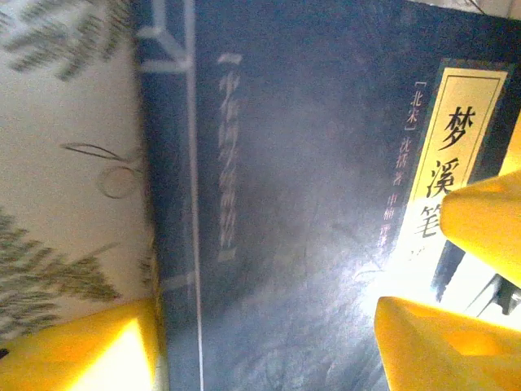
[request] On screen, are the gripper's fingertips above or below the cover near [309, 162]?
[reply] below
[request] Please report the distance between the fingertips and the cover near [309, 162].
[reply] 1.8 inches
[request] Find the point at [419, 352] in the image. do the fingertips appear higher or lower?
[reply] higher
